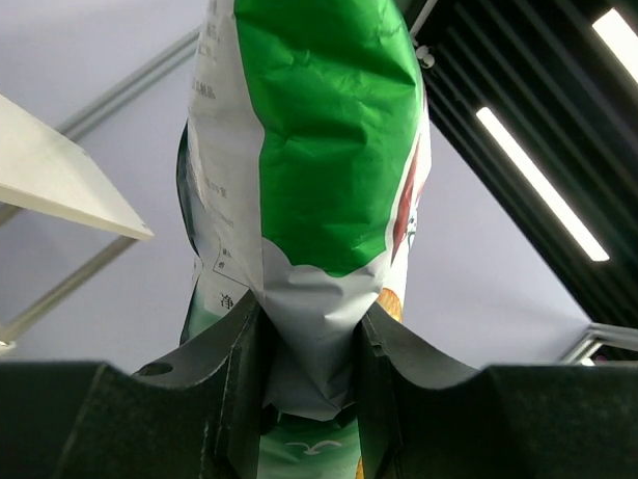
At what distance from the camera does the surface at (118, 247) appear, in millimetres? That's 658 mm.
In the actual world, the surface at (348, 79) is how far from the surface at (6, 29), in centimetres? 68.3 cm or so.
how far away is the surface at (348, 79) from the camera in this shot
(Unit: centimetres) Estimated at 8.9 cm.
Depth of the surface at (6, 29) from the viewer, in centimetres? The surface at (6, 29) sits about 55.2 cm away.
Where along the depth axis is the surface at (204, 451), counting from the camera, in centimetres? 6.2 cm from the camera.
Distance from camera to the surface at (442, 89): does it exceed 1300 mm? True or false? true
